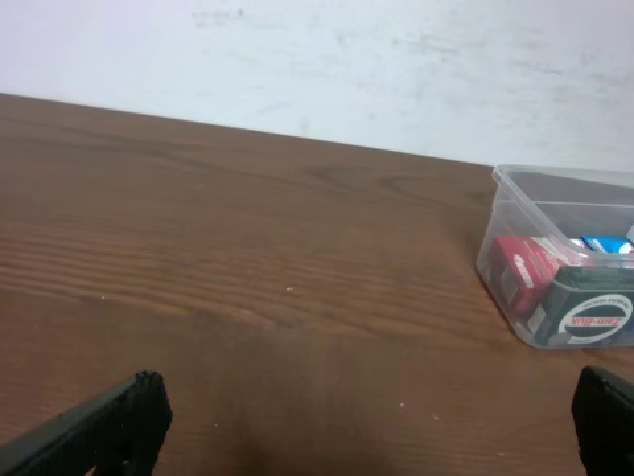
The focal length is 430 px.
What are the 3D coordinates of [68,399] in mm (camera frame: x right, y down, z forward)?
(-141, 92, 257)

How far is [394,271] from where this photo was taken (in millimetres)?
380

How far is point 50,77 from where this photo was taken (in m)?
0.591

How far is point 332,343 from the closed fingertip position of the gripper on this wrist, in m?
0.215

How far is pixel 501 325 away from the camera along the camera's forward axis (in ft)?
1.097

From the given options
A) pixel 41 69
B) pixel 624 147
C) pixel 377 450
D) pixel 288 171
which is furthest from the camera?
pixel 41 69

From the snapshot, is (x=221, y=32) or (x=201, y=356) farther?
(x=221, y=32)

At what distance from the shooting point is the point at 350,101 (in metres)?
0.559

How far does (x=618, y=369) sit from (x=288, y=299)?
260 millimetres

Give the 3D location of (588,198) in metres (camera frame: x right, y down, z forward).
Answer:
(0.257, -0.037, 0.380)

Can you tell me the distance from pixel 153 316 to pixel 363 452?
17.1 cm

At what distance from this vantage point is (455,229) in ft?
1.466

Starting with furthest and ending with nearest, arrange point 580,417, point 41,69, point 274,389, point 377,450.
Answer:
1. point 41,69
2. point 274,389
3. point 377,450
4. point 580,417

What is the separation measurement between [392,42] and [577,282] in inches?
14.60

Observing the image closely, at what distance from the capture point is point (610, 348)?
1.054ft

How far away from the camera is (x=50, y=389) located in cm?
26.2

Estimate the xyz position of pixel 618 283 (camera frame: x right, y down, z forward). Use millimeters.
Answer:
(208, 32, 274)

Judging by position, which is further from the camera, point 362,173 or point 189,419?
point 362,173

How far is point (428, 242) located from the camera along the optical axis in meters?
0.421

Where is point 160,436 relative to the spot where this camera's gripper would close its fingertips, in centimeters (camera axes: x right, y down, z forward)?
(-4.4, 1.1, 0.6)

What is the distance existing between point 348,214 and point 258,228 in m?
0.095

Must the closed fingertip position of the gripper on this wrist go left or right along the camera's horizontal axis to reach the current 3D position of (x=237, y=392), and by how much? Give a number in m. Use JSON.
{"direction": "left", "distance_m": 0.057}

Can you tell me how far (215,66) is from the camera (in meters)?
0.557

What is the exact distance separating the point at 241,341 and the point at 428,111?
401 millimetres

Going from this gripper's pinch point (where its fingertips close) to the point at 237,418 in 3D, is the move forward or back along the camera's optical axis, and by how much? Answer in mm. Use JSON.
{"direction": "forward", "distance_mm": 159}

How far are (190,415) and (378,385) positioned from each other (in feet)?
0.379

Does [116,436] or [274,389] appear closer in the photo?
[116,436]
